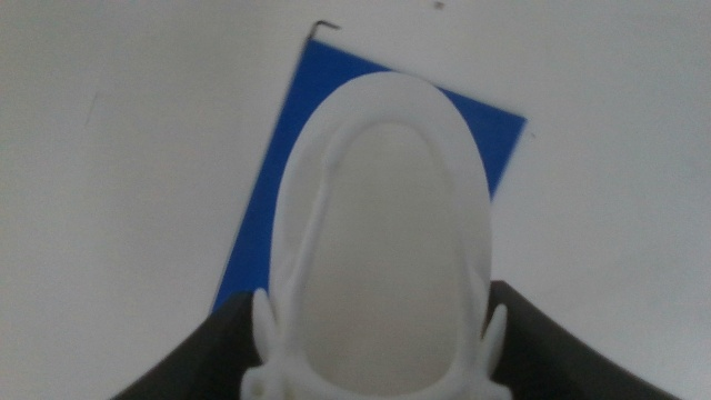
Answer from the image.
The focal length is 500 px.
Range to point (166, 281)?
0.231 m from the camera.
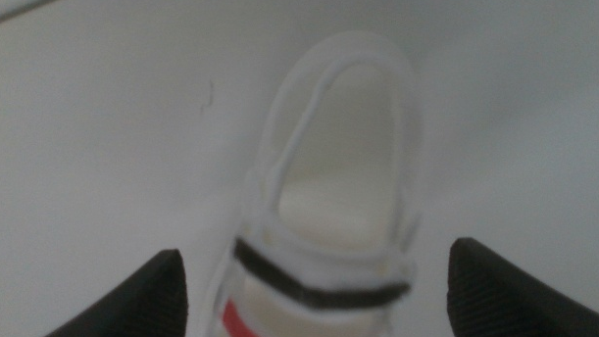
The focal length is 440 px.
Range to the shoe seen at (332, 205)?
0.144 m from the camera.
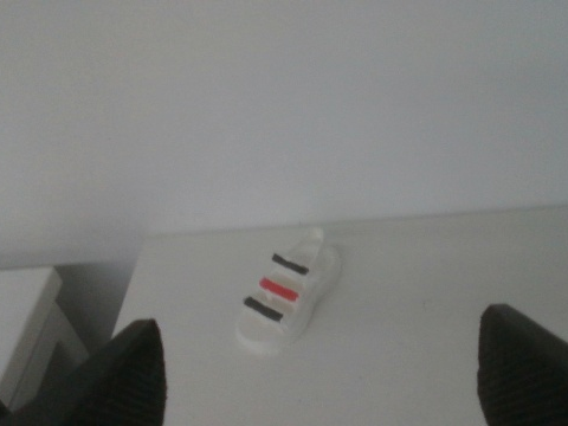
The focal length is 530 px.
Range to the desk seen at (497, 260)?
0.514 m from the camera.
